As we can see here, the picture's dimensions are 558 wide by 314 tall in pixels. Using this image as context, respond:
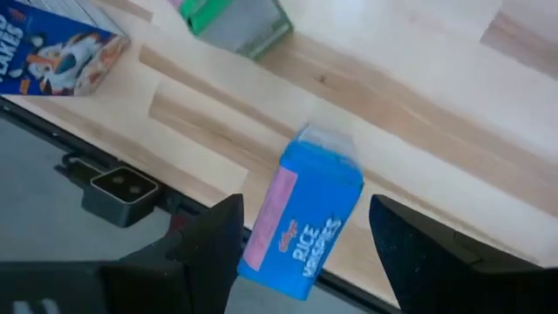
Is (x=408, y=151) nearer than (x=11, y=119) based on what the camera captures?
Yes

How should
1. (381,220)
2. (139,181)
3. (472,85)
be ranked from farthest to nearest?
1. (139,181)
2. (472,85)
3. (381,220)

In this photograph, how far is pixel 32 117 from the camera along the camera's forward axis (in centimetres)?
29.2

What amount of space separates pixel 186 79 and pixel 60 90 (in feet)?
0.34

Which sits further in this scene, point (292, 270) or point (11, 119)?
point (11, 119)

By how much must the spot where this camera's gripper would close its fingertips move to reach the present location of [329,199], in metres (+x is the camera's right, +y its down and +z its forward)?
(0.011, 0.000, 0.017)

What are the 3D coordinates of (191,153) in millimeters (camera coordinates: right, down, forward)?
(-85, -4, 270)

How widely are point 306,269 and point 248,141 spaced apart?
14.5cm

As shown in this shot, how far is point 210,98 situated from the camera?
0.835 feet

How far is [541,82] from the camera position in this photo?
0.21 m

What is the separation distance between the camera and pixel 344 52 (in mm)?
228

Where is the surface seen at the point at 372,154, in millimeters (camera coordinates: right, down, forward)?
(79, -3, 242)

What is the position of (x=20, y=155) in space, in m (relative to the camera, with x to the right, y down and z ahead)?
(-0.287, -0.003, 0.310)

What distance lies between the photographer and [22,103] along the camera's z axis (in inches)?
11.43

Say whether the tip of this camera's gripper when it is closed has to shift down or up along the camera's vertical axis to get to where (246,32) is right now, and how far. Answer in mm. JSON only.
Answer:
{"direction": "up", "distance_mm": 93}

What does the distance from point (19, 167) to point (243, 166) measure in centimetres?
26.6

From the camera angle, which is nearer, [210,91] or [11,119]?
[210,91]

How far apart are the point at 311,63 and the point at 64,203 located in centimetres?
31.8

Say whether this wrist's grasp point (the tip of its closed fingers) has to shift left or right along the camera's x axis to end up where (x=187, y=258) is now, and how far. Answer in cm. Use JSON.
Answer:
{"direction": "left", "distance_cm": 3.0}

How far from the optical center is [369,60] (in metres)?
0.23

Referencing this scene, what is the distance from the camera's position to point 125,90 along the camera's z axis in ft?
0.88

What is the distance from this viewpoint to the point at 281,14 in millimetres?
185

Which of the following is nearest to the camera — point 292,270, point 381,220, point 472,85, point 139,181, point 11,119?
point 381,220

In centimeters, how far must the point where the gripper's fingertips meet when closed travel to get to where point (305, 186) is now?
1.9

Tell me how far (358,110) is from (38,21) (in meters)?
0.23

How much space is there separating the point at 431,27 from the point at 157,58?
23.1 centimetres

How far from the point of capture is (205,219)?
0.263ft
